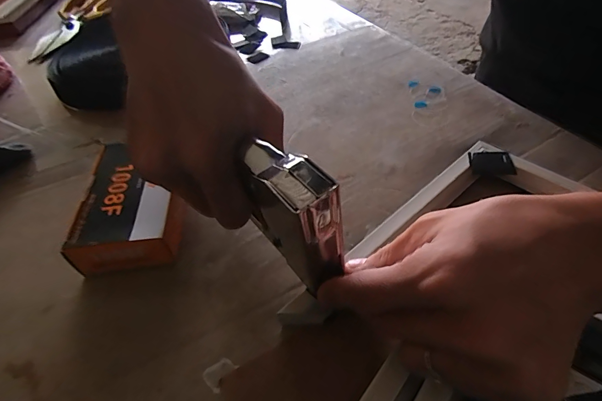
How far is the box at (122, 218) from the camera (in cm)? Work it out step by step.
Edge pixels: (125, 145), (75, 268)
Physical span ≈ 9.5 cm
Span in the image = √((125 − 75)² + (268 − 145)²) = 133 px
Focal length ≈ 360 px
Distance = focal length × physical span / span in the image = 360 × 9.5 / 133 = 25.7 cm
